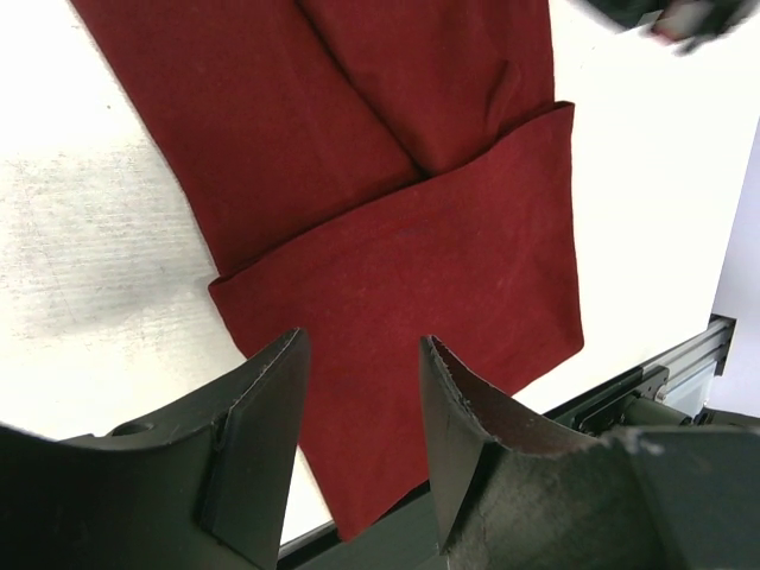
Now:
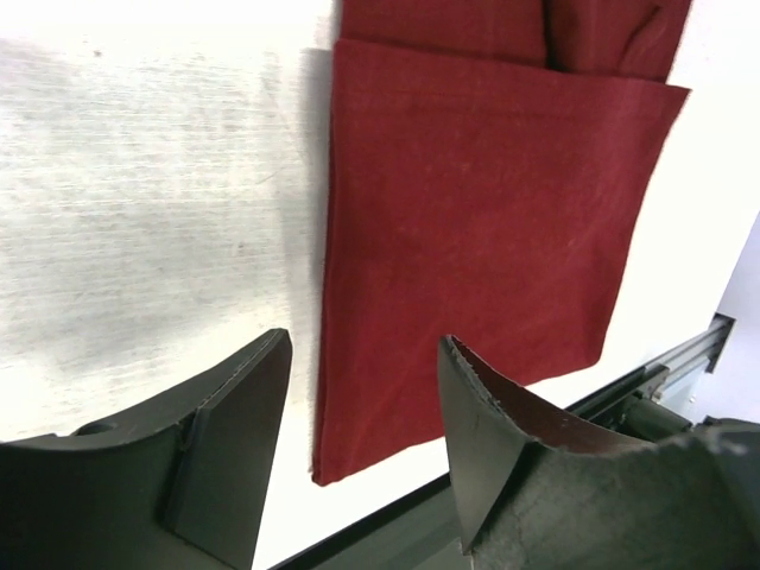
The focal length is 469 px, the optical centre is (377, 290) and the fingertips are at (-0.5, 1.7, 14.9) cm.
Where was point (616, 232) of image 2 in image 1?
[554, 240]
